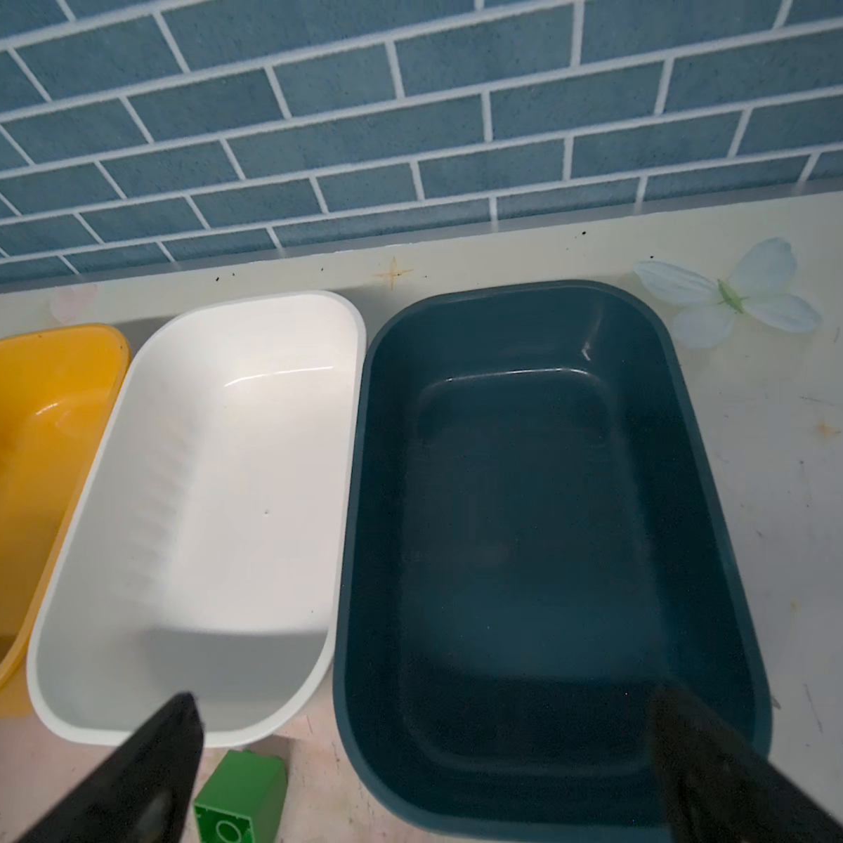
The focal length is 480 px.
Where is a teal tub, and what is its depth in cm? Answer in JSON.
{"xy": [536, 511], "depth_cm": 28.1}
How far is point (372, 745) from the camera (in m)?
0.199
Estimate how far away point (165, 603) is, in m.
0.300
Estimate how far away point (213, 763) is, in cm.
25.8
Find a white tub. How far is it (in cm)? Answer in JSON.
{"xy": [209, 511], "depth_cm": 32.5}
